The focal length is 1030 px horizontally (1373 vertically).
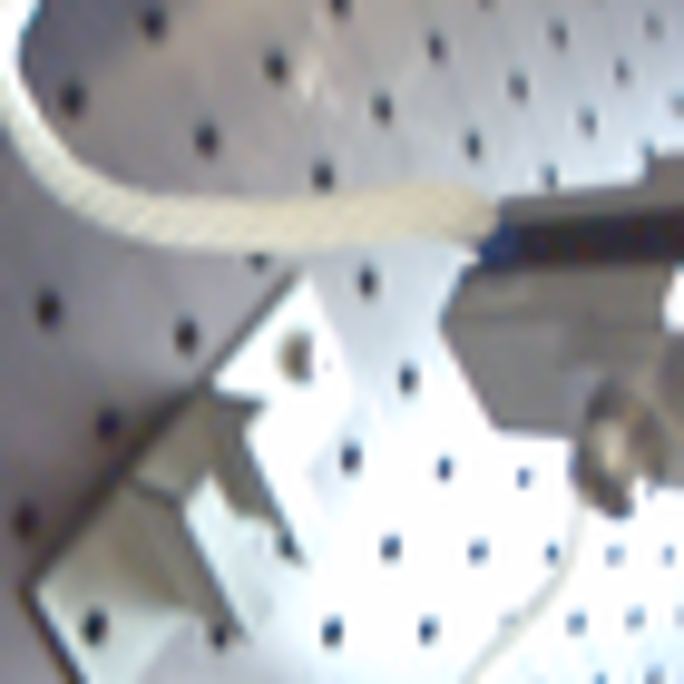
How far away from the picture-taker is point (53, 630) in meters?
0.212

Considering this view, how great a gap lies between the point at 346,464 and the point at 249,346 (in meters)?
0.045

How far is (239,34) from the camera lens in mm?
239

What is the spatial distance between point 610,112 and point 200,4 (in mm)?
154

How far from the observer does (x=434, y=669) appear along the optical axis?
289 mm

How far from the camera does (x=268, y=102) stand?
9.65 inches

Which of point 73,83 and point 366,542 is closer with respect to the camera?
point 73,83

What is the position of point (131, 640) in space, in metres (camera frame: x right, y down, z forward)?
(-0.047, 0.050, 0.223)

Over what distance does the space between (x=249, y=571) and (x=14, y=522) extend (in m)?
0.052

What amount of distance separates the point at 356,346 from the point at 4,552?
0.100 meters

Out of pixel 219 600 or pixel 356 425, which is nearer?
pixel 219 600

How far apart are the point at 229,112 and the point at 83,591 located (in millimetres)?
89

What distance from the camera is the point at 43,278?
0.211m

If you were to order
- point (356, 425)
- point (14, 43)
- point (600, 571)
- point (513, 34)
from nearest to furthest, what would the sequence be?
point (14, 43) < point (356, 425) < point (513, 34) < point (600, 571)

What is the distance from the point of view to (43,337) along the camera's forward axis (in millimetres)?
212

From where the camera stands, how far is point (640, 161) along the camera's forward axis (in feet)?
1.118

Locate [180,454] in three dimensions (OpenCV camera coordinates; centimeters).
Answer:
(-3.6, 1.9, 22.8)

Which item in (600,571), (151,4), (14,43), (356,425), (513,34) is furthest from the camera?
(600,571)

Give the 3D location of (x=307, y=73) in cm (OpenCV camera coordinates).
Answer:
(-0.8, -5.0, 25.2)

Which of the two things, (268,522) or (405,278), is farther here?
(405,278)

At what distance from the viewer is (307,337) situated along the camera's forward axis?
9.86 inches

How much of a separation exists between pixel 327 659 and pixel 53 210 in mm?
114

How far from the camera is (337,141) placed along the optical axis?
258mm
